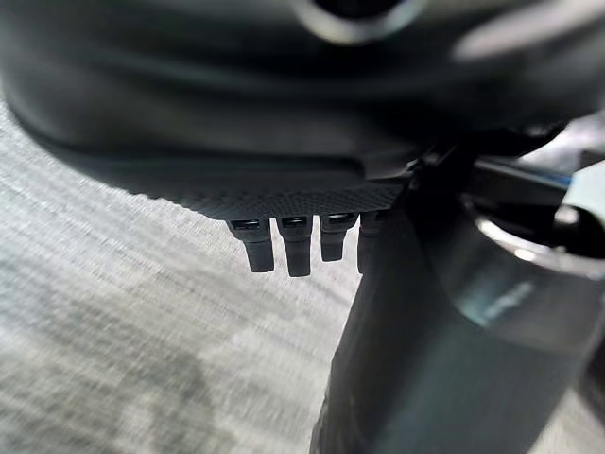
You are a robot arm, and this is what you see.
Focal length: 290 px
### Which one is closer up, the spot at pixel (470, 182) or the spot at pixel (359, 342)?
The nearer one is the spot at pixel (470, 182).

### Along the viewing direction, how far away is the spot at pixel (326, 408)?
It's roughly 9.6 cm from the lens.

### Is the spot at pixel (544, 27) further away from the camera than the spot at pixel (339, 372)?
no

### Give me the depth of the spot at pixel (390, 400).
6.9 cm from the camera.

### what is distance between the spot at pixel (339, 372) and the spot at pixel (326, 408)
Looks like 1.9 cm.

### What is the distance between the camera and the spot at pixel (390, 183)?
Somewhere near 7.0 cm.

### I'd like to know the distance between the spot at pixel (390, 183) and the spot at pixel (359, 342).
About 4.3 cm, straight-line.

